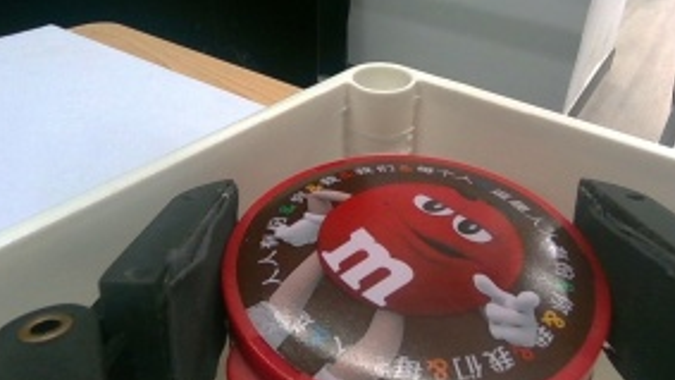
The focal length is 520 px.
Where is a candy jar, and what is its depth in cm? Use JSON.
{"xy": [416, 311], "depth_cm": 6.7}
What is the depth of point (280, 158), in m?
0.123
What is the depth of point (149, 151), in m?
0.255
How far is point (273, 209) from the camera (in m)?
0.085
